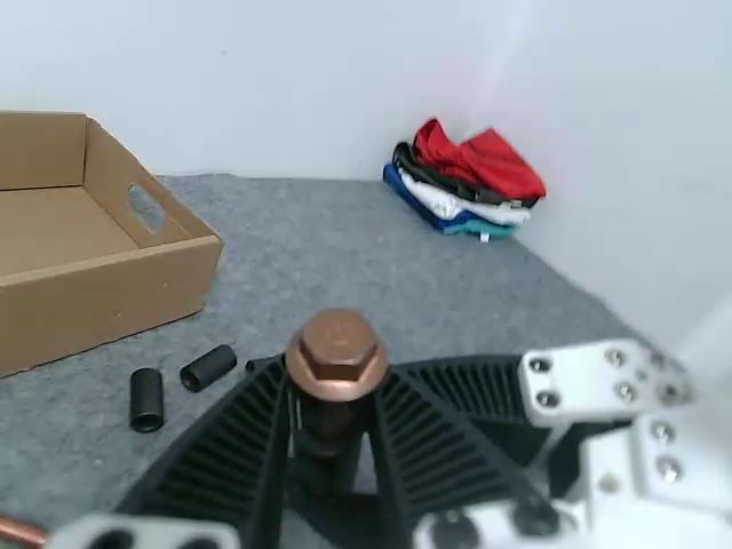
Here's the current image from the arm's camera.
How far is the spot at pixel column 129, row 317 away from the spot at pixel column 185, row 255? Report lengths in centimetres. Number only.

5.2

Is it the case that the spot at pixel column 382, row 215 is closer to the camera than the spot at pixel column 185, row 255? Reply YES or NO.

NO

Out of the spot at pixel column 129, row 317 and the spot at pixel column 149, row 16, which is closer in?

spot at pixel column 129, row 317

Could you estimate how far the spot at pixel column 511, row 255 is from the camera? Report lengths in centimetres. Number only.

70.2

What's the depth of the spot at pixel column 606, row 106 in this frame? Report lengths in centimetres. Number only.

64.9

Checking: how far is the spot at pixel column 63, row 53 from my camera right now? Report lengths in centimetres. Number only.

41.5

